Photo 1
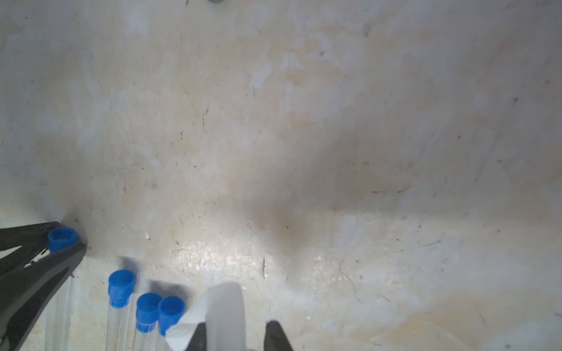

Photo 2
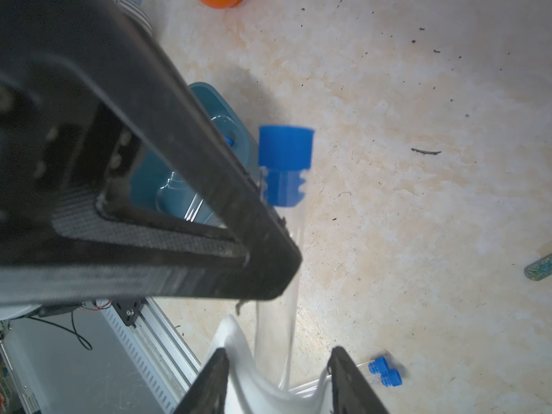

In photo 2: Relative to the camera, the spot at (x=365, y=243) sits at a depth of 11.3 in.
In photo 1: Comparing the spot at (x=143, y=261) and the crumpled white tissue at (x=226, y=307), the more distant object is the spot at (x=143, y=261).
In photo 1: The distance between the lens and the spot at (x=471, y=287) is 5.1 in.
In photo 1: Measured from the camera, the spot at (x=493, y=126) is 4.4 in away.
